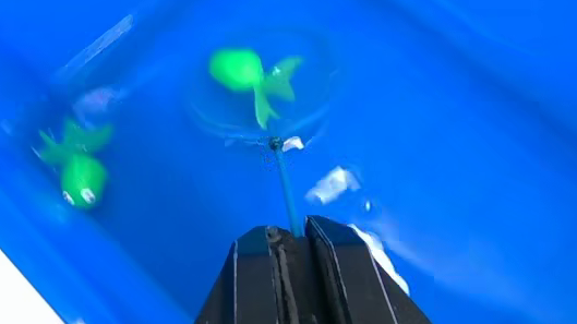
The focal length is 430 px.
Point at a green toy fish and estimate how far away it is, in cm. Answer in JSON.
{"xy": [83, 175], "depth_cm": 15.9}
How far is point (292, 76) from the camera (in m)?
0.17
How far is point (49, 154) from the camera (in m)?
0.17
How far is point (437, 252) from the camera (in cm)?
15.6
